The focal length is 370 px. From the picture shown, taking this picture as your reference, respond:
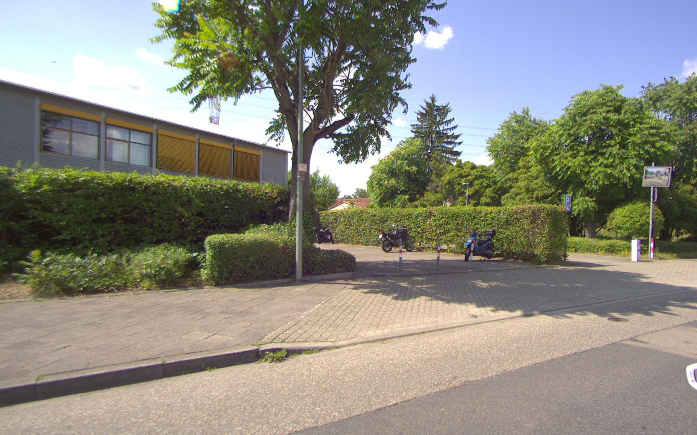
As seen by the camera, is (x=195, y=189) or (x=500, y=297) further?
(x=195, y=189)

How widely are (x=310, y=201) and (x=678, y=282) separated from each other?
34.8ft

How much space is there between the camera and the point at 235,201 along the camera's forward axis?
32.0 feet

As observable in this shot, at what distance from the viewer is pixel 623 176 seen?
743 inches

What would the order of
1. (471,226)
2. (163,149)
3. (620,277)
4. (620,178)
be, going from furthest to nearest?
(163,149), (620,178), (471,226), (620,277)

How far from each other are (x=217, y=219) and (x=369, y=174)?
26.2 meters

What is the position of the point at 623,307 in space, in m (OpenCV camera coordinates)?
(5.20, 1.63, 6.90)

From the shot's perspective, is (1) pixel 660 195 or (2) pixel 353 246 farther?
(1) pixel 660 195

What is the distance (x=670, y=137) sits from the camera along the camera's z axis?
75.5 ft

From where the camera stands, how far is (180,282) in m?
7.53

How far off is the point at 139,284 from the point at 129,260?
0.57m

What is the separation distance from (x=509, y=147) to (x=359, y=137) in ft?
69.5

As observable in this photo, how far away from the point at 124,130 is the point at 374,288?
777 inches

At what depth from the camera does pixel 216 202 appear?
9653mm

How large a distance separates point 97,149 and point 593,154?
27049mm

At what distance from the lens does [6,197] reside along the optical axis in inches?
310

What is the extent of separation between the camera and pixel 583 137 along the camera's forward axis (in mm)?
23189

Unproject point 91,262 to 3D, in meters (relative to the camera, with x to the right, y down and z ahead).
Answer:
(-5.33, 0.91, 7.60)

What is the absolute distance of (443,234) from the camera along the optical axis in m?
18.0

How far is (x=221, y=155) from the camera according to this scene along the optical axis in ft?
85.0

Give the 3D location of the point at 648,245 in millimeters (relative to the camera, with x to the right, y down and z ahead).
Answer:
(14449, 1272, 17651)

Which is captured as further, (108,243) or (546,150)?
(546,150)

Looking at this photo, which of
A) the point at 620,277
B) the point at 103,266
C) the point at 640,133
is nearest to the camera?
the point at 103,266
